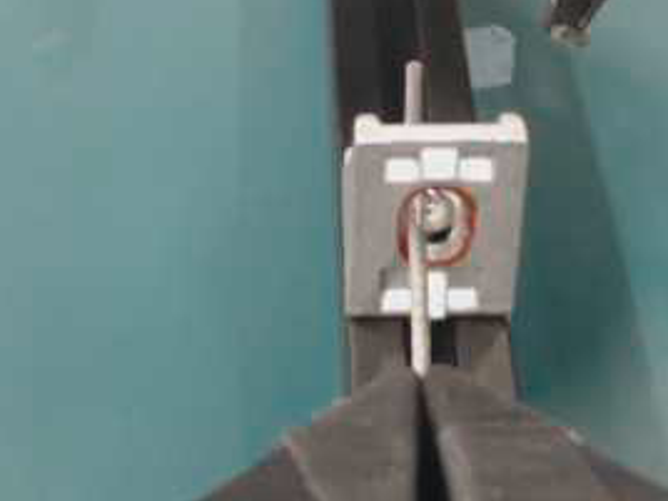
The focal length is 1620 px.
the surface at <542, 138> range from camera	27.4cm.
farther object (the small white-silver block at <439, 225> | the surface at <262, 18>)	The surface at <262, 18>.
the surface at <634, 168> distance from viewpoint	26.9cm.
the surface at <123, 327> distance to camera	24.0cm.
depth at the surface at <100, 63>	28.5cm.
